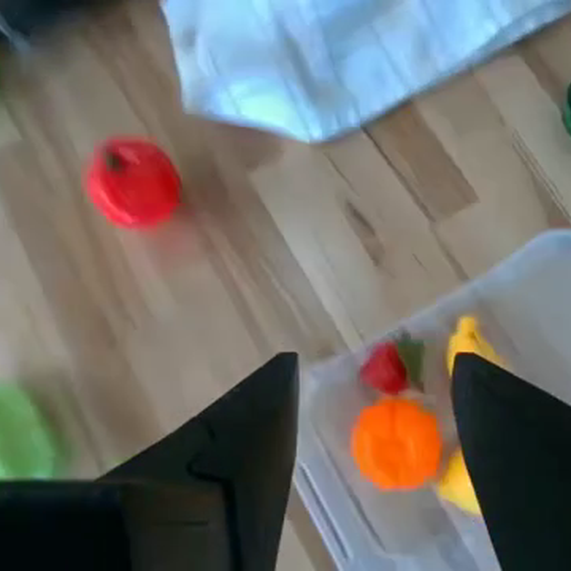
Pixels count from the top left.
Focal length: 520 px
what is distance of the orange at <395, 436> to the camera 29.6 cm from the camera.
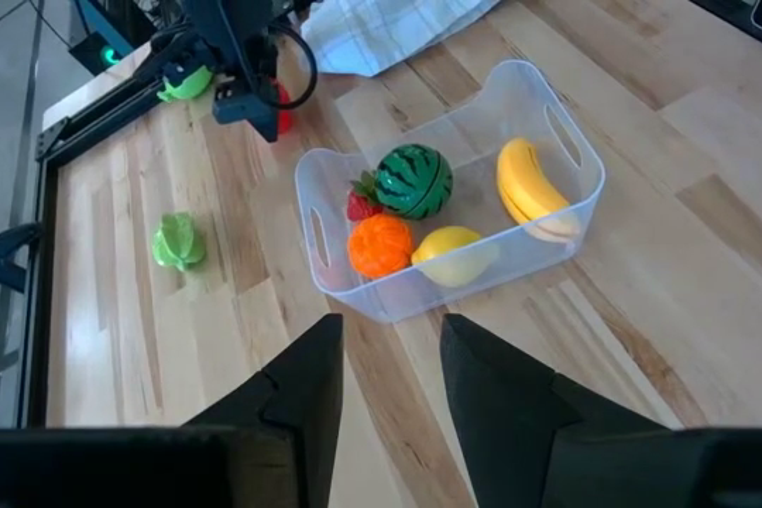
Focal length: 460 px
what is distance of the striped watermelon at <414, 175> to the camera 34.2 cm from the camera.
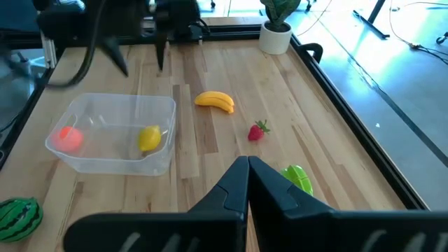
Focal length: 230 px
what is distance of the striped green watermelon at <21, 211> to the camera 31.7 cm from the camera.
